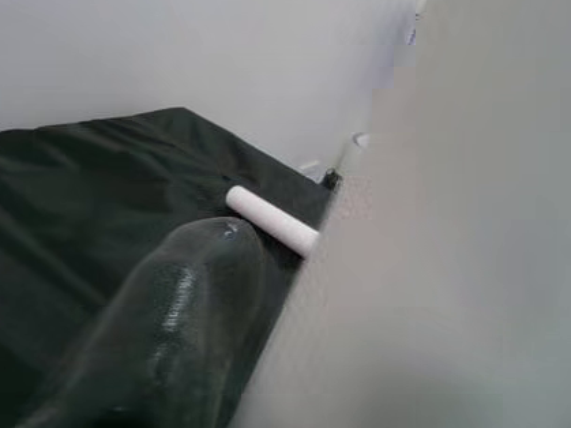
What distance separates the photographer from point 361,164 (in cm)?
6.1

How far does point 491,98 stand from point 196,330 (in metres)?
0.041

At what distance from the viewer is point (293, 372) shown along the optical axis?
6.4 cm

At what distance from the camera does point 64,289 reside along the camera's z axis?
0.440 meters

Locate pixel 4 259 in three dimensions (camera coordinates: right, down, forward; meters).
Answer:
(-0.216, 0.035, 0.451)

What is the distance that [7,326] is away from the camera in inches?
15.49

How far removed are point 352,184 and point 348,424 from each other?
26 millimetres

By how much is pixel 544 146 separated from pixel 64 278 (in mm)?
447

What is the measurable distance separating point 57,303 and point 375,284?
1.349 ft

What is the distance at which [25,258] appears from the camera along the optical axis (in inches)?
18.05

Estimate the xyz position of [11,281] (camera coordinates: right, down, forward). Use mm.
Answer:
(-202, 50, 433)

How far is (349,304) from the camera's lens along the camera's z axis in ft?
0.198

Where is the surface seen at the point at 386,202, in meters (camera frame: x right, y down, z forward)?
(0.011, -0.001, 0.058)

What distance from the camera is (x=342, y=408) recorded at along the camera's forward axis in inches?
2.40

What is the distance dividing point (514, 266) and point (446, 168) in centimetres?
1.2

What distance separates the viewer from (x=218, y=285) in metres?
0.076

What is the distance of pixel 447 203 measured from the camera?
2.15 inches
